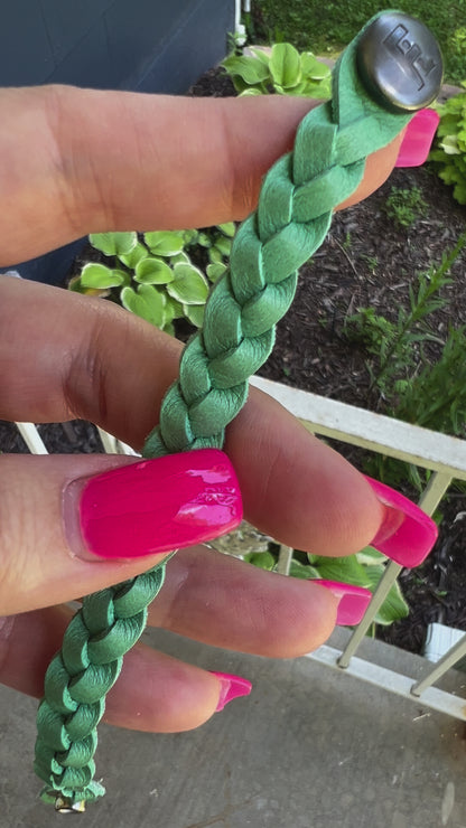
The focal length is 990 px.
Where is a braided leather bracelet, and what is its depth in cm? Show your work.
Location: (236, 353)
Endpoints: (46, 800), (393, 11)
Size in pixels = sqrt((393 - 46)^2 + (800 - 11)^2) = 862 px
Actual size ≈ 15.5 cm
Depth = focal length * actual size / size in pixels = 990 * 15.5 / 862 = 17.8 cm
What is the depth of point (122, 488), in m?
0.179
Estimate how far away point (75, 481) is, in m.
0.182
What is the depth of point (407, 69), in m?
0.169
